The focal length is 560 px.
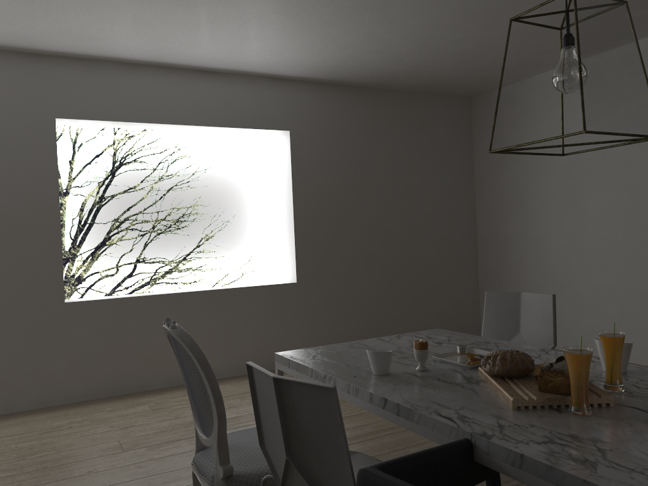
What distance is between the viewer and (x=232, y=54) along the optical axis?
3.97m

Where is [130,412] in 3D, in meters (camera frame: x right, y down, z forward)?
(-1.23, 1.07, 3.56)

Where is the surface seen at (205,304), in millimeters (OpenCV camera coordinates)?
(-904, 473, 4299)

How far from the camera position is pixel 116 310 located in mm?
3994

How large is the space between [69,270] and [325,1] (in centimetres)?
270

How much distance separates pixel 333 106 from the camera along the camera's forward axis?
15.9 feet

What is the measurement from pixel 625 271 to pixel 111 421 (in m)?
3.76

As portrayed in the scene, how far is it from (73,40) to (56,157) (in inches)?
31.1

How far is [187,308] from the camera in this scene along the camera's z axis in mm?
4232

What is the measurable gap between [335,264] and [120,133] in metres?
2.04

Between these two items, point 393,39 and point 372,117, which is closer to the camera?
point 393,39

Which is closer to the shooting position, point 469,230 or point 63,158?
point 63,158

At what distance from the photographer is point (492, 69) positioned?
15.2 feet

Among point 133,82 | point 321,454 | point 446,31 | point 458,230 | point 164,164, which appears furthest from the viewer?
point 458,230

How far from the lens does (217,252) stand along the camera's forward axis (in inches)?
188

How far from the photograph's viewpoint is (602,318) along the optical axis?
174 inches

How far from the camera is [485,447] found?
1.27m

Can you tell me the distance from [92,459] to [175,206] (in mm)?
2278

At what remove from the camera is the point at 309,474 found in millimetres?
1293

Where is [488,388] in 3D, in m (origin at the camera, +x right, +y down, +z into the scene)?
(0.49, 0.43, 1.67)

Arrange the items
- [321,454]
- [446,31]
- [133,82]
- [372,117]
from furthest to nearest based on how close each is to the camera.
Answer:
[372,117] → [133,82] → [446,31] → [321,454]

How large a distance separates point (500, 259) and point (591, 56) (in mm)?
4170

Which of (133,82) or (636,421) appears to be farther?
(133,82)
